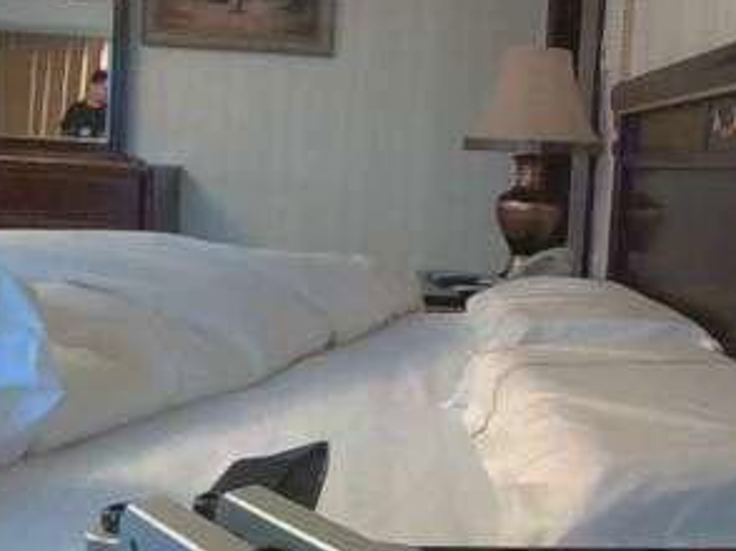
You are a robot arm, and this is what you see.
Measure the straight-line distance from point (657, 422) to point (121, 174). Use meters. Answer in a sentence. Answer: It comes to 3.10 m.
When you look at this photo, can you tell me which of the two, point (359, 151) or point (476, 128), is positioned farther away from the camera that took it? Answer in a sentence. Answer: I think point (359, 151).
How distant is point (116, 329) from point (359, 151) in meters? Tell me briefly. Answer: 2.93 m
Does point (564, 472) or point (121, 174) sit farther from the camera? Tell me briefly. Answer: Point (121, 174), I'd say.
How far is point (429, 361) from me, looking through this camera in meters? Answer in a sentence. Answer: It's roughly 1.85 m from the lens.
Point (657, 422) — depth in meters? Tell me briefly. Answer: Roughly 0.99 m.
